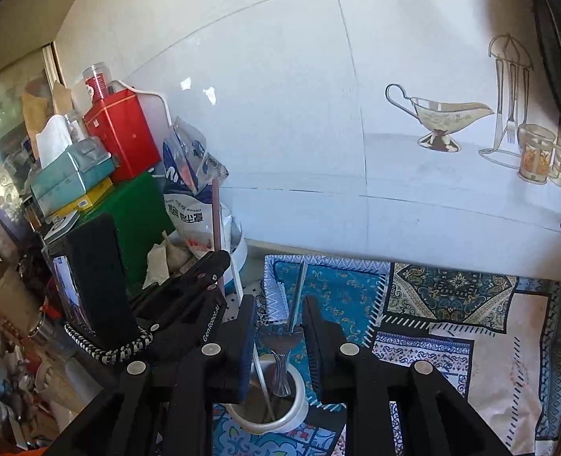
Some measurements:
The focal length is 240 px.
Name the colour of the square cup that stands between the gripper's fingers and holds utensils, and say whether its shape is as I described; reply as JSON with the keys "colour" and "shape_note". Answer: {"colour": "white", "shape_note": "The cup is round, not square."}
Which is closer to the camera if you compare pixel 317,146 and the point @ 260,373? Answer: the point @ 260,373
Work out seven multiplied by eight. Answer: Fifty-six
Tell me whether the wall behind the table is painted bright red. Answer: No, the wall is a pale, whitish colour.
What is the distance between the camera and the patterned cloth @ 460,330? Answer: about 28.7 cm
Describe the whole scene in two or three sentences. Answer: A black two-fingered gripper reaches over a table covered with a patterned patchwork cloth, where a white cup holds some utensils. Behind it is a pale wall decorated with pictures of a sauce boat and hanging utensils. On the left are stacked containers and packages, including a red one and a green one.
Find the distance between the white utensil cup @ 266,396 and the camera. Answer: about 24.5 cm
